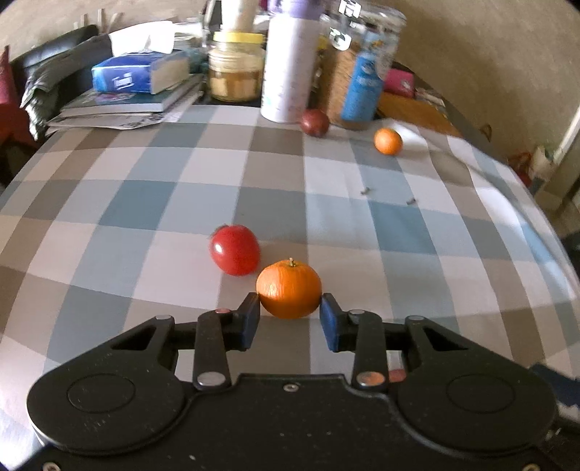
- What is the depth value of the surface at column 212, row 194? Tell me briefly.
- Roughly 9.7 inches from the viewpoint.
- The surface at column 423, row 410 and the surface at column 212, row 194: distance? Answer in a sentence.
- The distance is about 9.5 inches.
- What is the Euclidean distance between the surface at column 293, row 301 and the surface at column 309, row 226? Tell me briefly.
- Just about 4.4 inches.
